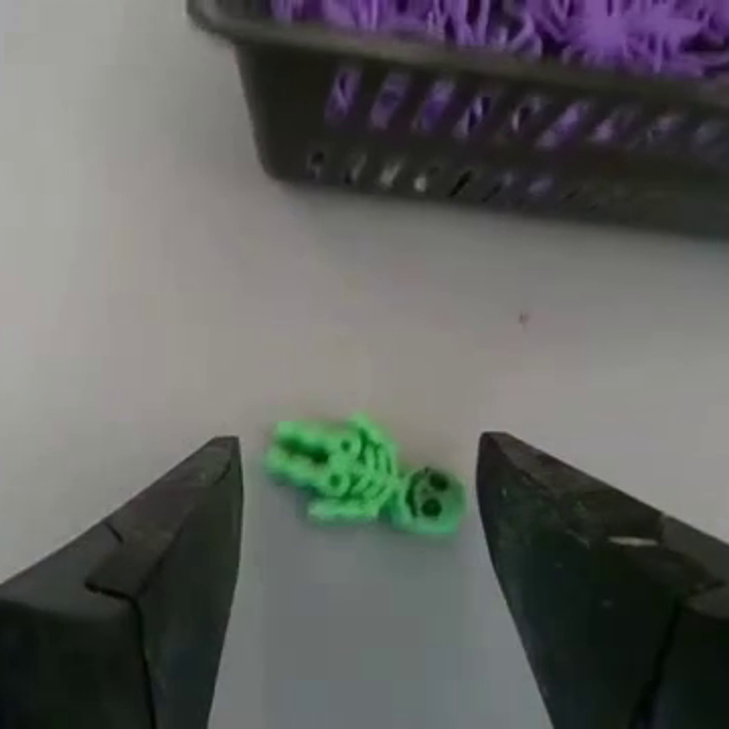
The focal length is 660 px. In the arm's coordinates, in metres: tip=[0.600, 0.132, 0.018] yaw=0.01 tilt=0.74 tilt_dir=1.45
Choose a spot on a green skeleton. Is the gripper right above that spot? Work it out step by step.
Green skeleton: pixel (365, 480)
Where the gripper would land: (349, 485)
Gap right in the picture ≈ 0.003 m
Gap up in the picture ≈ 0.001 m
Picture right, in the arm's axes = (cos(yaw), sin(yaw)) = (cos(0.01), sin(0.01)) = (1.000, 0.010)
Picture up, in the arm's axes = (-sin(yaw), cos(yaw)) = (-0.010, 1.000)
Move = gap right × picture right + gap up × picture up = 0.003 × (1.000, 0.010) + 0.001 × (-0.010, 1.000) = (0.003, 0.001) m
Target = tip + move = (0.600, 0.132) + (0.003, 0.001) = (0.603, 0.133) m
Length of the move = √(0.003² + 0.001²) = 0.003 m
Lined up (within 0.02 m)? 0.003 < 0.02, so yes
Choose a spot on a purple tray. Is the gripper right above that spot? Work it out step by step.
Purple tray: pixel (600, 102)
Where the gripper would land: (349, 485)
Gap right in the picture ≈ 0.029 m
Gap up in the picture ≈ 0.046 m
Picture right, in the arm's axes = (cos(yaw), sin(yaw)) = (cos(0.01), sin(0.01)) = (1.000, 0.010)
Picture up, in the arm's axes = (-sin(yaw), cos(yaw)) = (-0.010, 1.000)
Move = gap right × picture right + gap up × picture up = 0.029 × (1.000, 0.010) + 0.046 × (-0.010, 1.000) = (0.029, 0.046) m
Target = tip + move = (0.600, 0.132) + (0.029, 0.046) = (0.629, 0.178) m
Length of the move = √(0.029² + 0.046²) = 0.054 m
Lined up (within 0.02 m)? 0.054 ≥ 0.02, so no
